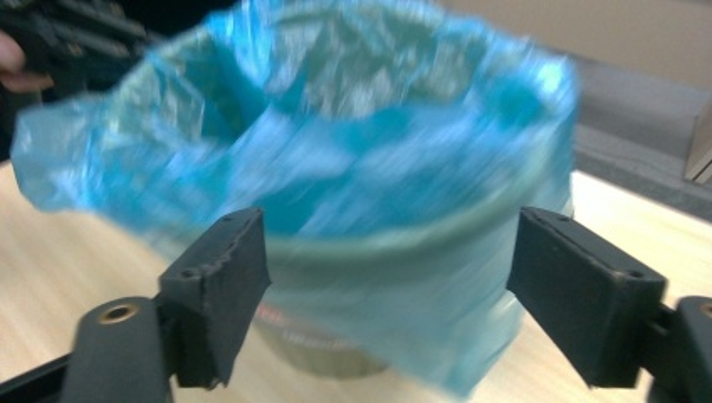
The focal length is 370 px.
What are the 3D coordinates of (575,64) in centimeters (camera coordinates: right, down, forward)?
(117.7, -73.9, 192.9)

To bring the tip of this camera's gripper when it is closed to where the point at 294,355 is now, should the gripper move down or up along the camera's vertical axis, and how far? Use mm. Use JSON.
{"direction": "down", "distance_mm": 102}

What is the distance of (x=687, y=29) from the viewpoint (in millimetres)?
1112

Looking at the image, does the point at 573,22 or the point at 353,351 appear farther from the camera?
the point at 573,22

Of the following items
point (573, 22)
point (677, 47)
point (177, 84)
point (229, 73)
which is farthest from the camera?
point (573, 22)

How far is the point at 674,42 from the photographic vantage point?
45.28 inches

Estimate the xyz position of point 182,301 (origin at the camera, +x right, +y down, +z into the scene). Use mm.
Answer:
(-31, 17, 64)

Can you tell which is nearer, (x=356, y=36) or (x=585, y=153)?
(x=356, y=36)

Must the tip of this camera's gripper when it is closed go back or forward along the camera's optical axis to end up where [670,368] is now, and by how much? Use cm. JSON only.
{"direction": "back", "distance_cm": 5.5}

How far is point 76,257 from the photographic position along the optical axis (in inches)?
13.65

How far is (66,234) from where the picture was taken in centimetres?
36.5

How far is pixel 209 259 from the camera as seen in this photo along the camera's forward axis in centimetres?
7.0

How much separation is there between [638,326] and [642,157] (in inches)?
69.20

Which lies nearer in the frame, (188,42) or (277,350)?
(188,42)

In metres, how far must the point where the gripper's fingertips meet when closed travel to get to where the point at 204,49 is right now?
0.182

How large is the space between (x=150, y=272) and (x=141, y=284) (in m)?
0.013

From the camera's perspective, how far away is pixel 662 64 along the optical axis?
1199 millimetres

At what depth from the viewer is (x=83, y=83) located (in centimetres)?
20.5

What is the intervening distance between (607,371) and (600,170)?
5.183ft

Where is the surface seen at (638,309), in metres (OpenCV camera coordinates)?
(0.048, 0.018, 0.061)

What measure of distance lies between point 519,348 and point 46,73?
36.9cm

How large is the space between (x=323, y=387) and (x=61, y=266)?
0.899 feet

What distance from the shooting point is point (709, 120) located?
1437 mm

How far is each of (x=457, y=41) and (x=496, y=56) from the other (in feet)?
0.093

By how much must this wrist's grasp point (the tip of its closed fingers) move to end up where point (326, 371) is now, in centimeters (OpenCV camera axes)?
(-3.0, 11.6, 15.5)

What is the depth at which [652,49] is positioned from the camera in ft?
3.906

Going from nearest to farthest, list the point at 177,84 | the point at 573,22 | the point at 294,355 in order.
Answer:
the point at 177,84
the point at 294,355
the point at 573,22
